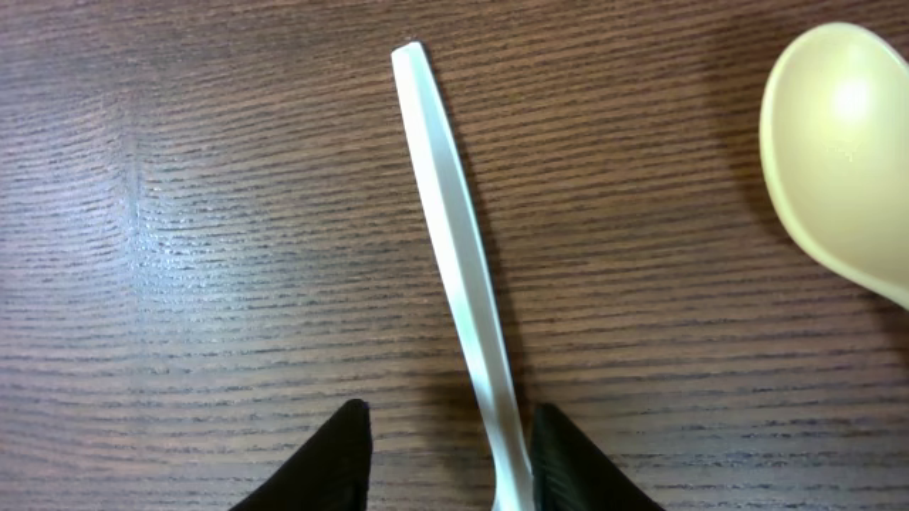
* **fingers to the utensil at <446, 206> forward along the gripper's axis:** 2.9 centimeters.
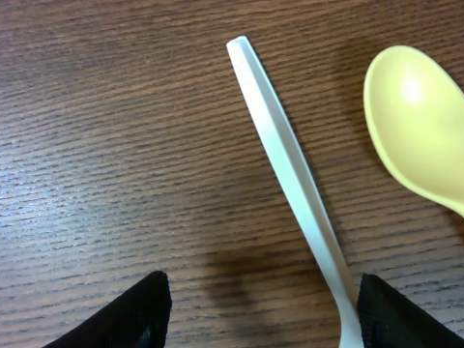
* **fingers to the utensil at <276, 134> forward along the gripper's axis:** 3.2 centimeters.
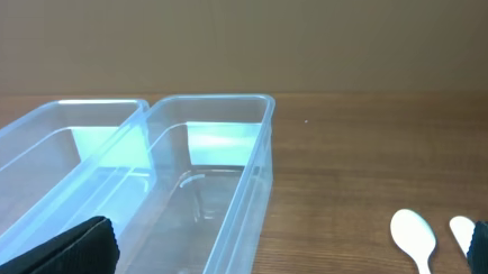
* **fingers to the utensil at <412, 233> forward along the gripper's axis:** 18.0 centimeters.
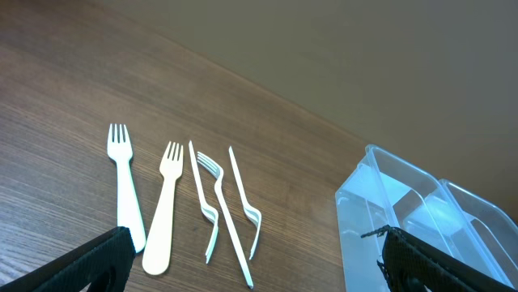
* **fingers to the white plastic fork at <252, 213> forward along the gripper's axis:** 17.5 centimeters.
